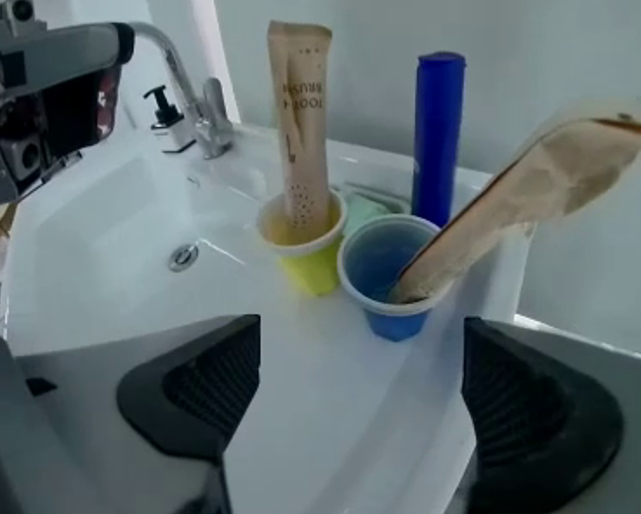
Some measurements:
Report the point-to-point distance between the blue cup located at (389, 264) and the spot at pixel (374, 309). 2.7 inches
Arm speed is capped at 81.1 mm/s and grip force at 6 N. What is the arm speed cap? 81.1 mm/s
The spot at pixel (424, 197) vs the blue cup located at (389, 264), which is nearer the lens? The spot at pixel (424, 197)
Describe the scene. A gripper with two dark jaws reaches towards a white sink. Two small cups, one yellow and one blue, stand on the sink's edge with beige paper packets in them, and a dark blue tube stands behind them. A faucet and a pump bottle are at the back left.
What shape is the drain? The drain is round.
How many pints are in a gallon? There are 8 pints in a gallon.
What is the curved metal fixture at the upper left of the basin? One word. Faucet
